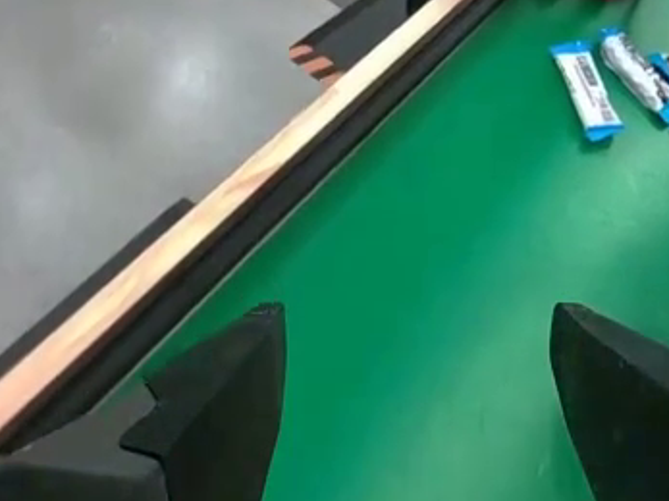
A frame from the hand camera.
Query: If I'm looking through this camera, how far away is point (405, 66)?
A) 89.7 cm B) 44.1 cm C) 21.7 cm
Result: B
Query: How far does point (531, 64) lie from the point of view of this shot?
A) 28.8 cm B) 10.7 cm C) 47.4 cm D) 17.6 cm
Result: C
Query: Where along the depth axis is point (230, 78), counting from the camera?
A) 229.3 cm B) 150.5 cm C) 98.7 cm
Result: B
Query: What's the depth to point (509, 349)?
A) 37.0 cm B) 53.7 cm
Result: A
Query: Depth-wise, which is further back, point (519, 376) or point (120, 47)?
A) point (120, 47) B) point (519, 376)
Result: A
Query: how about point (209, 284), is it farther than 74 cm from the camera
A) No B) Yes
Result: A
Query: How far are point (519, 376) and point (509, 349) from each other (cm)?
Result: 1.7 cm
